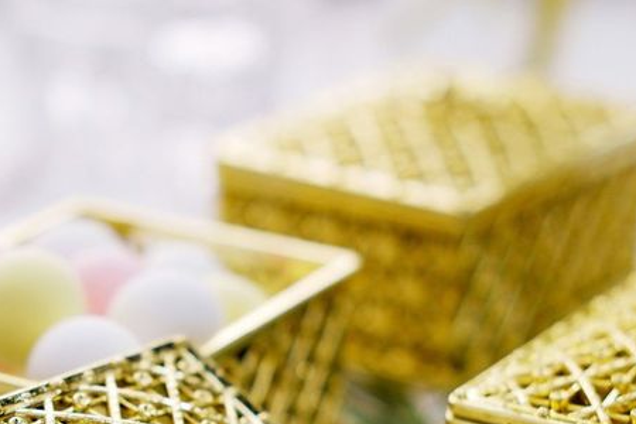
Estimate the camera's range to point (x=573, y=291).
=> Approximately 14.2in.
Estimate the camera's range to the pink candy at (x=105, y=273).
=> Approximately 12.0in.
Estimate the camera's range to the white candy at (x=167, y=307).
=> Approximately 11.5in.
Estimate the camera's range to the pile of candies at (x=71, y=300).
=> Approximately 11.6in.
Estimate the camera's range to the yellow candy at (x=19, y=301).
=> Approximately 11.4in.
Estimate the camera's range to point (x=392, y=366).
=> Approximately 13.6in.
